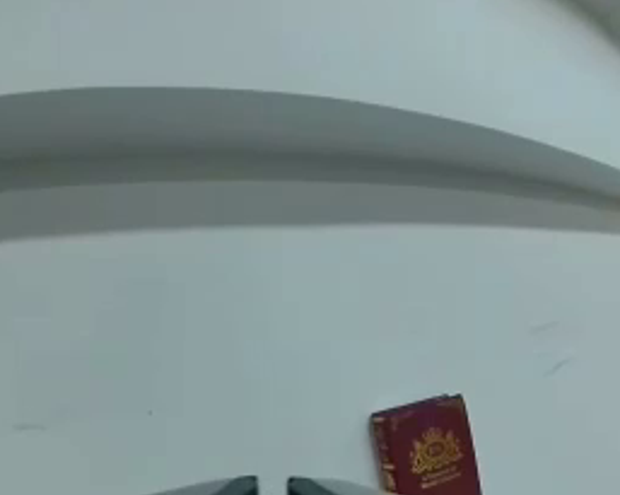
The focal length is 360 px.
> How much distance separates the camera from the red book? It may not be in the frame, in which case answer null.
52.6 cm, roughly.
